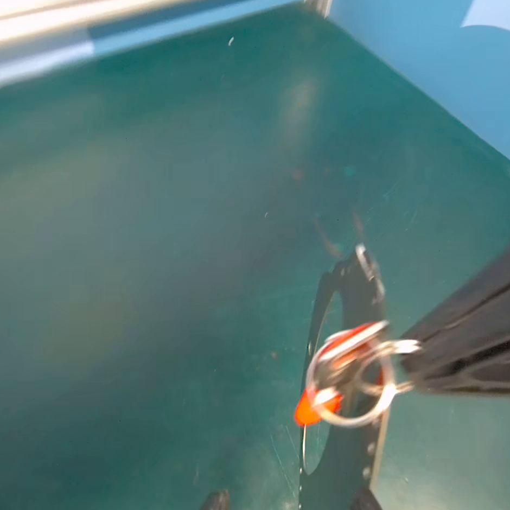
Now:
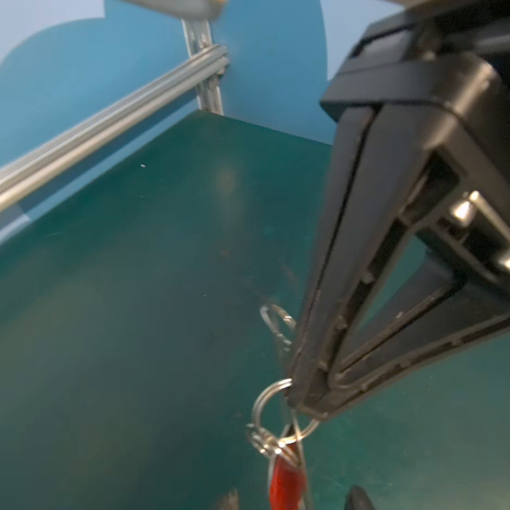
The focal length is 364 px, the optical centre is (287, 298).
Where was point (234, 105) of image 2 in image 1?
[344, 12]
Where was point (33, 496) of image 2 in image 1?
[45, 355]
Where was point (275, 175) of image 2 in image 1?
[368, 112]
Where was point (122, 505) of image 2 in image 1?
[135, 398]
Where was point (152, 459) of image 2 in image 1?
[175, 363]
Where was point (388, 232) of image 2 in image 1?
moved
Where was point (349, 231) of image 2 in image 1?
moved
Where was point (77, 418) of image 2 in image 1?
[106, 291]
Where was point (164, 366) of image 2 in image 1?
[207, 272]
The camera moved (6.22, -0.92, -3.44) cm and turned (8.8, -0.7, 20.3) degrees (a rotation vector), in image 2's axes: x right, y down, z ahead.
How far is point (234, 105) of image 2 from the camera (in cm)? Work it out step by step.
Same point in image 1: (344, 12)
Lens distortion: small, but non-square pixels can throw off triangulation
Depth ≈ 72.4 cm
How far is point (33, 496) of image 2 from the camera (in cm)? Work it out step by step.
Same point in image 1: (45, 355)
Lens distortion: small, but non-square pixels can throw off triangulation
Depth ≈ 31.0 cm
